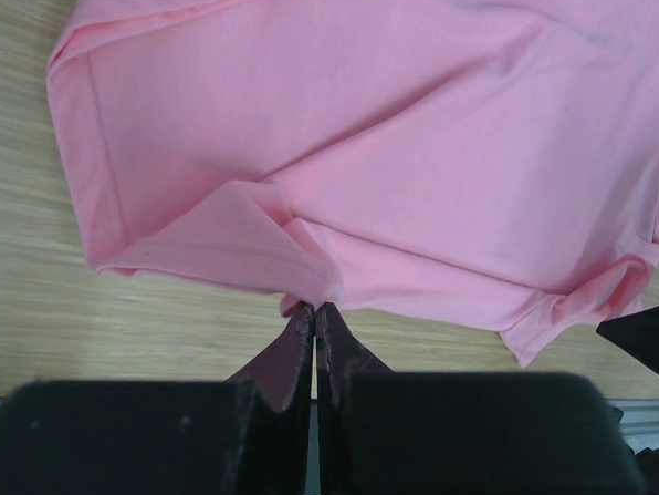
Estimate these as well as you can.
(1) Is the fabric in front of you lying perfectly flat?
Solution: No, it's creased and partly folded over.
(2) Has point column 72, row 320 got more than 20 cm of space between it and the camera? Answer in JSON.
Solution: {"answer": true}
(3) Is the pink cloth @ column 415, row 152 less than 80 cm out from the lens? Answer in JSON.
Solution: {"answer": true}
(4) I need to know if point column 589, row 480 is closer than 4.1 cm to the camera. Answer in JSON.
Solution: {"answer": true}
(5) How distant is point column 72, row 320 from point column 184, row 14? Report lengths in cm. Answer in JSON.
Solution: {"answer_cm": 18.7}
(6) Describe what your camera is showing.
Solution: A pink cloth lies on a light wood-look surface, with dark gripper jaws at its near edge and another dark tip by its right-hand corner.
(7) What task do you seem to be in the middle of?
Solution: I seem to be folding or straightening out a pink cloth on a table.
